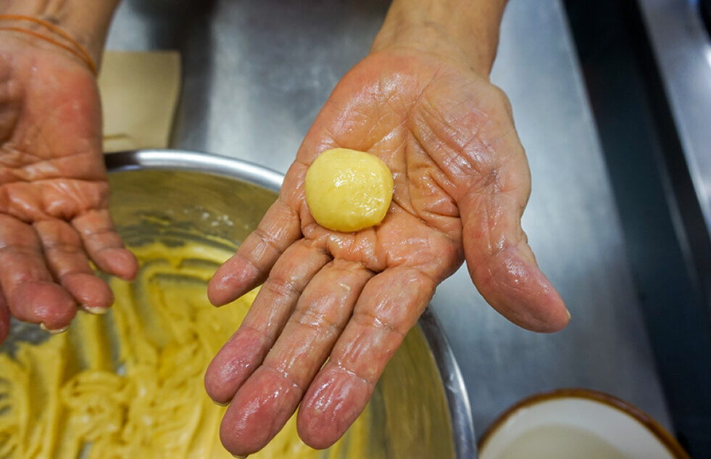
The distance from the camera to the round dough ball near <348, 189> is 230 mm.
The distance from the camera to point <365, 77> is 259 mm.
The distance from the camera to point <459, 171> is 220 mm.
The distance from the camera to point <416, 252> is 217 mm.
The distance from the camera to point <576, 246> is 337 mm.
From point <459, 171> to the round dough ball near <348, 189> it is 47 mm.
